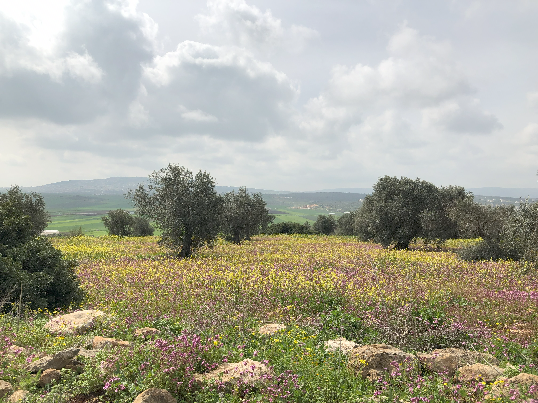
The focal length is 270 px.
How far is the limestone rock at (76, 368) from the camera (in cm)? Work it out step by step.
Endpoints: (64, 366), (84, 366)
Physical size ≈ 33.3 cm
Apparent size = 84 - 64 = 20 px
Distance from the camera = focal length × physical size / apparent size = 270 × 33.3 / 20 = 449.6 cm
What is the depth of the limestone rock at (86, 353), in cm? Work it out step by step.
Endpoints: (78, 352), (96, 354)
Physical size ≈ 32.7 cm
Apparent size = √((96 - 78)² + (354 - 352)²) = 18 px
Distance from the camera = focal length × physical size / apparent size = 270 × 32.7 / 18 = 490.5 cm
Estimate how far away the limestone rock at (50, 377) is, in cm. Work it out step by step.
Endpoints: (38, 383), (61, 375)
Physical size ≈ 37.6 cm
Apparent size = √((61 - 38)² + (383 - 375)²) = 24 px
Distance from the camera = focal length × physical size / apparent size = 270 × 37.6 / 24 = 423.0 cm
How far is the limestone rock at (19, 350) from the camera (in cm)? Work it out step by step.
Endpoints: (7, 348), (27, 352)
Physical size ≈ 32.7 cm
Apparent size = √((27 - 7)² + (352 - 348)²) = 20 px
Distance from the camera = focal length × physical size / apparent size = 270 × 32.7 / 20 = 441.4 cm
